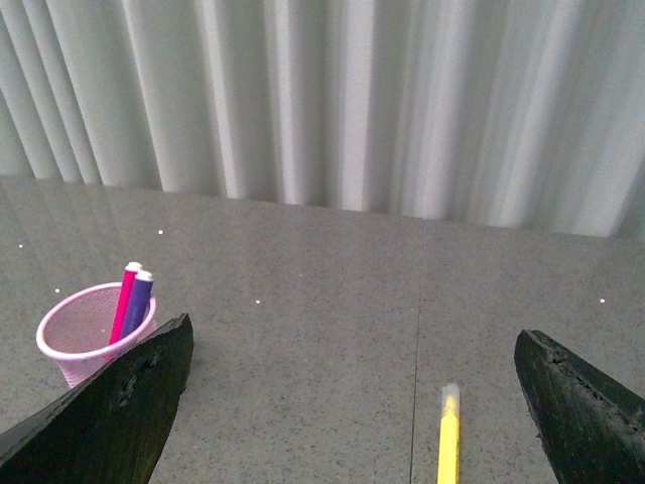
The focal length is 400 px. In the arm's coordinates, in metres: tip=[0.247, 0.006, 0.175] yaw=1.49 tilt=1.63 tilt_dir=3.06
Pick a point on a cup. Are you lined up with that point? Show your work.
Cup: at (86, 331)
Spot straight below the gripper: below the image
Offset right in the image ~ -0.220 m
Offset up in the image ~ 0.196 m
Image right, in the arm's axes = (cos(yaw), sin(yaw)) = (cos(1.49), sin(1.49)) = (0.081, 0.997)
Image up, in the arm's axes = (-sin(yaw), cos(yaw)) = (-0.997, 0.081)
Move = offset right * image right + offset up * image up = -0.220 * (0.081, 0.997) + 0.196 * (-0.997, 0.081) = (-0.213, -0.203) m
Goal = tip + move = (0.247, 0.006) + (-0.213, -0.203) = (0.034, -0.197) m
Distance to move = sqrt((-0.213)**2 + (-0.203)**2) = 0.294 m
Lined up (within 0.02 m)? 0.294 >= 0.02, so no
